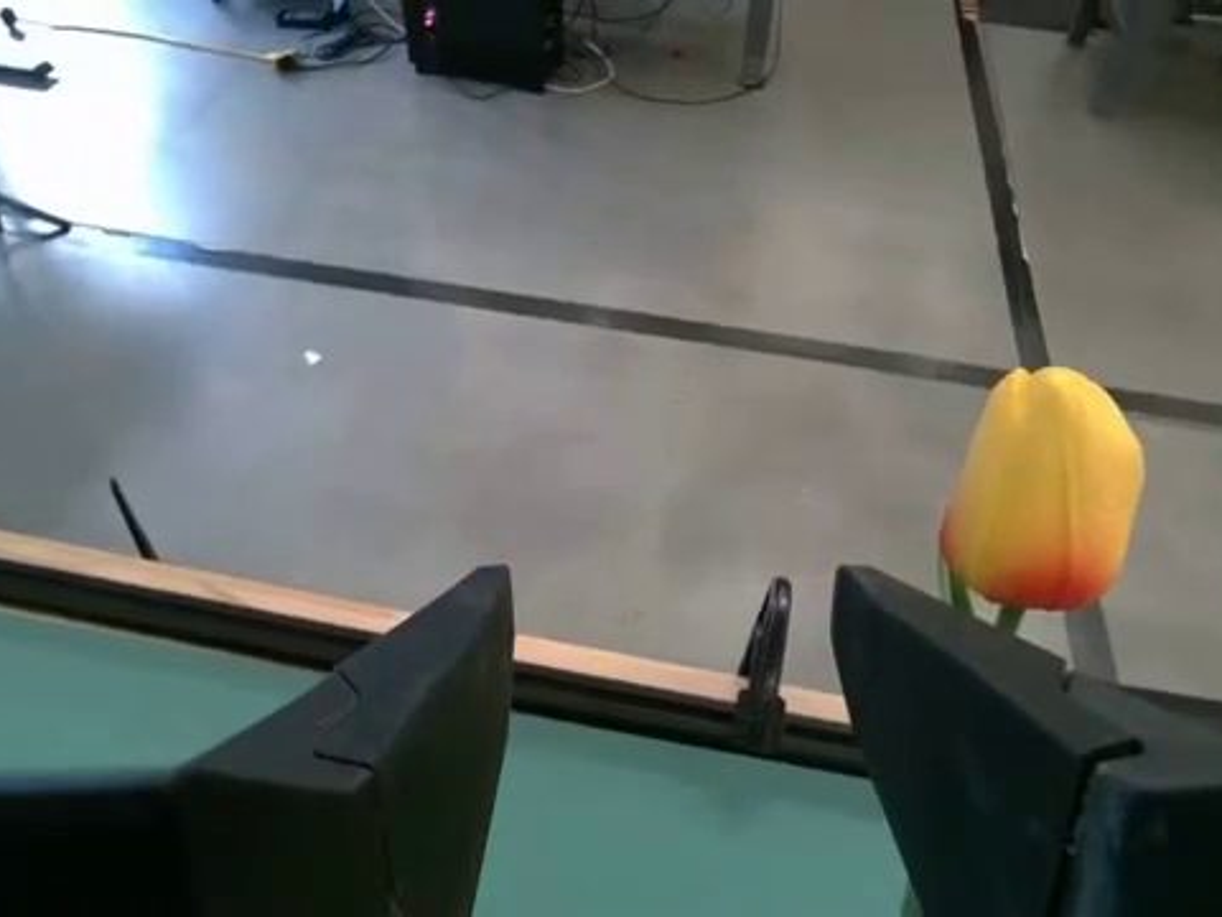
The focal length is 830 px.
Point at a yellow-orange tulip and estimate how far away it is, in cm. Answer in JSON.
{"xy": [1047, 492], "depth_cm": 14.6}
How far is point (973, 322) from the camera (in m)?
2.031
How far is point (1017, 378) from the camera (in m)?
0.156
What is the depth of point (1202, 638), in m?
1.482
